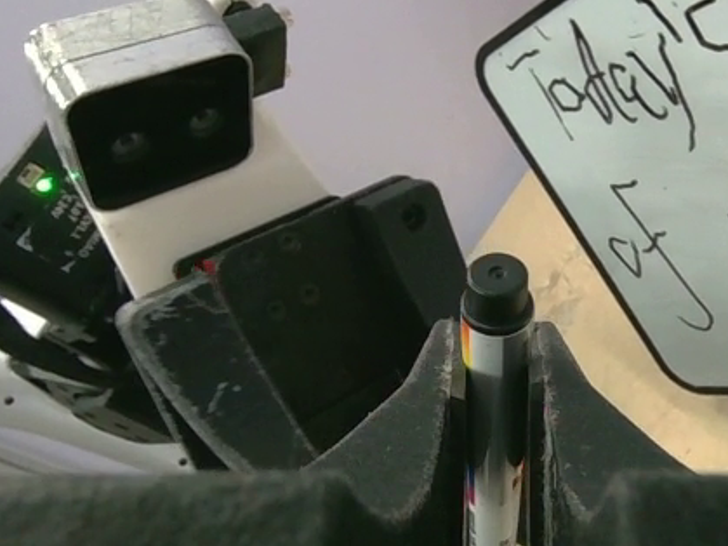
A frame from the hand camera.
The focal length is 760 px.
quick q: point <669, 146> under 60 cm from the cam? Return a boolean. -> True
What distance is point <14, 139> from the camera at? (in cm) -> ~72.6 cm.
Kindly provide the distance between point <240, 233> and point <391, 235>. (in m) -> ~0.039 m.
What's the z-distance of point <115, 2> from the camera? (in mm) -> ~703 mm.
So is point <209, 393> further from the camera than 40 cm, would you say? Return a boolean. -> False
